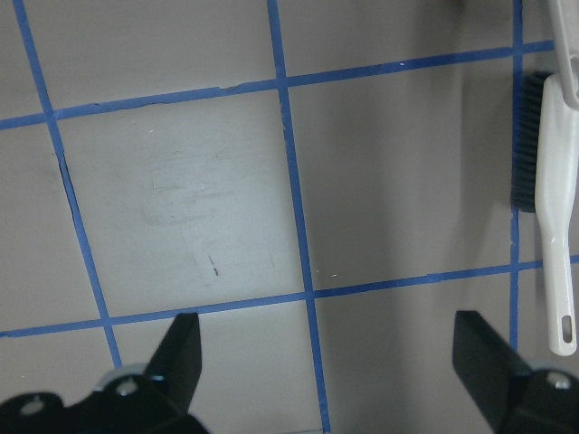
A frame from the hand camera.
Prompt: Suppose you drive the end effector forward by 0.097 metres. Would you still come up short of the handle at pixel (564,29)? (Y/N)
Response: Y.

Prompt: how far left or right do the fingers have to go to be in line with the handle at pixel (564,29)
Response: The sideways correction needed to align the end effector with the handle at pixel (564,29) is 0.208 metres to the right.

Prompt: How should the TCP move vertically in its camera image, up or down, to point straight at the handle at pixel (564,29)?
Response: In the wrist camera image, pointing straight at the handle at pixel (564,29) requires the gripper to move up.

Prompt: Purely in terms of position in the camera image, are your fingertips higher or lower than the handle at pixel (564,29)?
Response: In the camera image, the fingertips appear lower than the handle at pixel (564,29).

